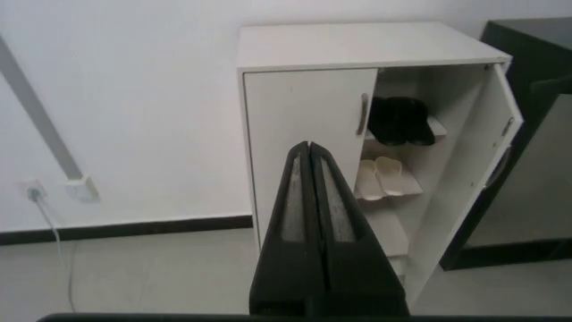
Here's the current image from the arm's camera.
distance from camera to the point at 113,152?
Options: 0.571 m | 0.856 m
0.856 m
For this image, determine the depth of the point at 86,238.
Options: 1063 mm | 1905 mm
1063 mm
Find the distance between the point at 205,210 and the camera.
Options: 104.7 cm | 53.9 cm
104.7 cm
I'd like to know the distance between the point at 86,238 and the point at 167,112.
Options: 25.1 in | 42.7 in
25.1 in
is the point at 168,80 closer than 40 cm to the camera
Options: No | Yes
No
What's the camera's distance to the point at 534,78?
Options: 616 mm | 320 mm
616 mm
